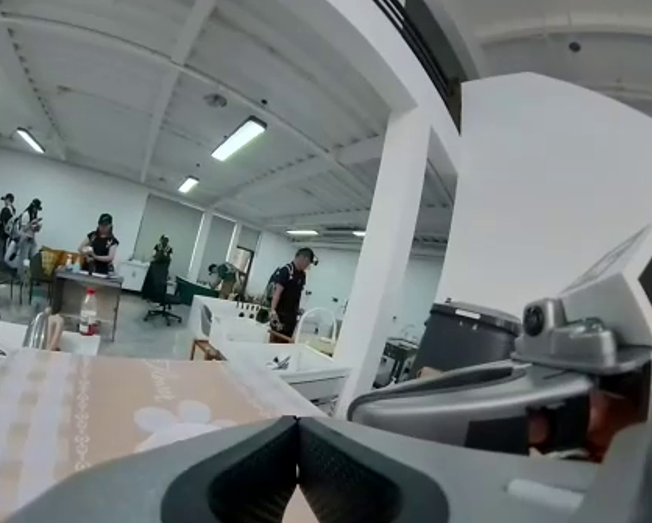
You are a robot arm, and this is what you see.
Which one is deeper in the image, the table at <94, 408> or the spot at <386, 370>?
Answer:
spot at <386, 370>
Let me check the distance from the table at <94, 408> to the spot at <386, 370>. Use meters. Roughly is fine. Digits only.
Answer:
3.44
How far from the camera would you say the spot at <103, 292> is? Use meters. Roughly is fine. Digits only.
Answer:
2.12
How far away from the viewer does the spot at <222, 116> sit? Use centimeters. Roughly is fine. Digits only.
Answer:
253
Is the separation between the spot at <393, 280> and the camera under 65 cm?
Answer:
no
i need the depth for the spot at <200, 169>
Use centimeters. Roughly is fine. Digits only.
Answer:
395
